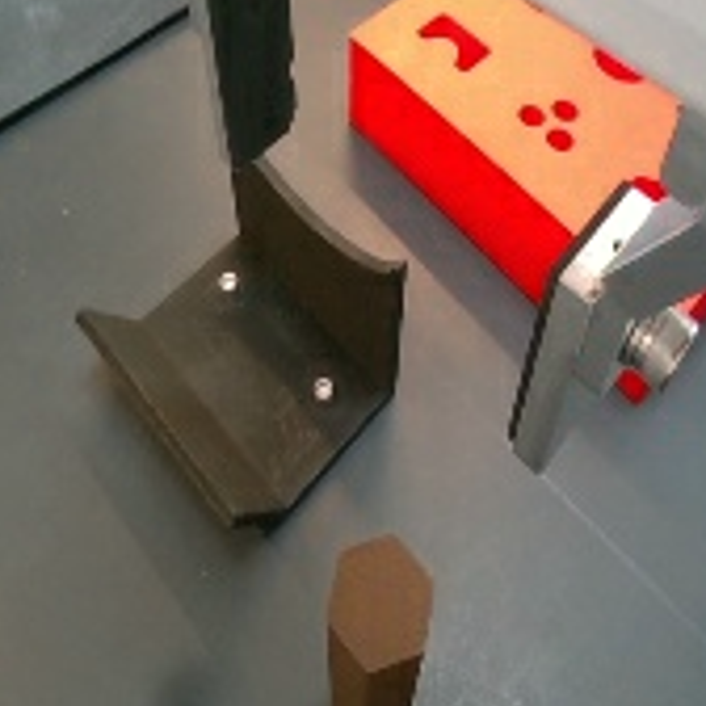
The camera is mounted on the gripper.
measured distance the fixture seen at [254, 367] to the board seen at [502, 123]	16.9 centimeters
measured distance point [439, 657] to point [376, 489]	6.7 centimeters
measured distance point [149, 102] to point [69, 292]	13.0 centimeters
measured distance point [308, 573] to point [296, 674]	3.5 centimeters
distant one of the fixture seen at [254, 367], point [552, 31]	Point [552, 31]
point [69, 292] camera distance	37.2 centimeters
